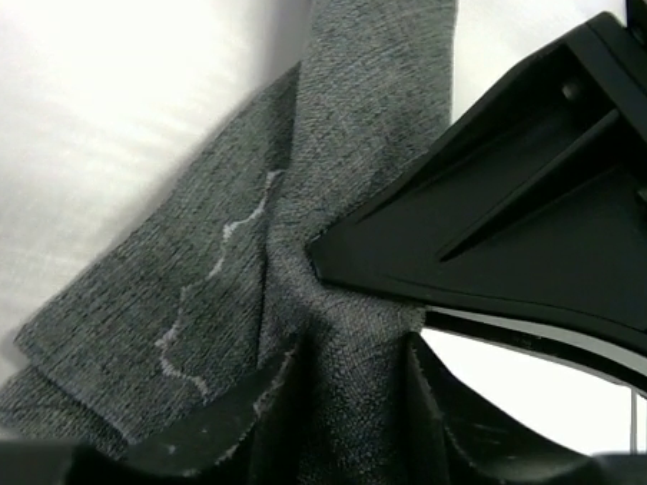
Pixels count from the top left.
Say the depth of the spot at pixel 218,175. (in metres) ~0.149 metres.
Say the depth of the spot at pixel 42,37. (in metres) ~0.134 metres.
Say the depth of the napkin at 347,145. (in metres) ~0.148 metres.
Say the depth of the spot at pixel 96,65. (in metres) ~0.140 metres.
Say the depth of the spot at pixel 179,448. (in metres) ~0.076 metres.
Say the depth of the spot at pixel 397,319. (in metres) ~0.135 metres.
